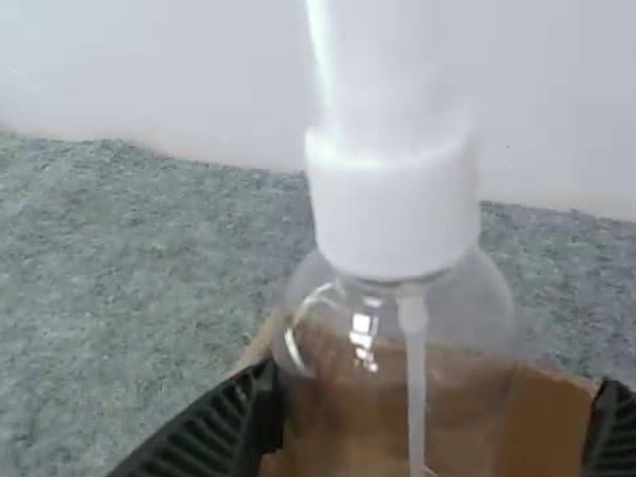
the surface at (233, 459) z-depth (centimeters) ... 9.5
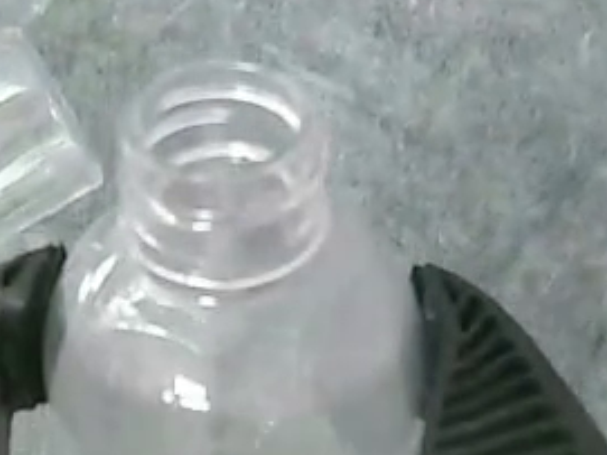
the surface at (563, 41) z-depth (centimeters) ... 26.9
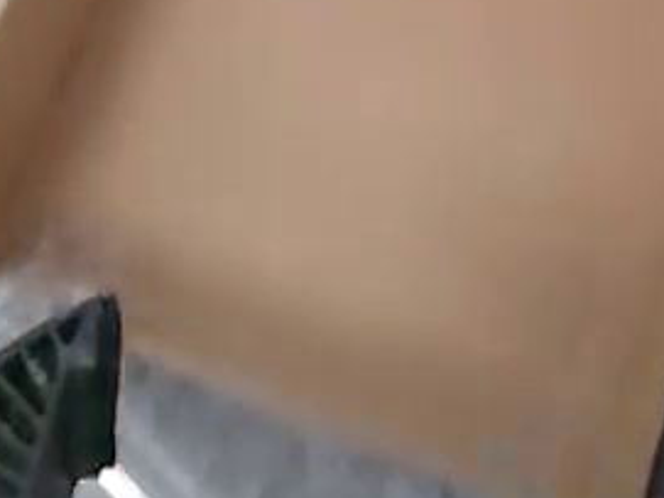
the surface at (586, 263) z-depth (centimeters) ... 27.8
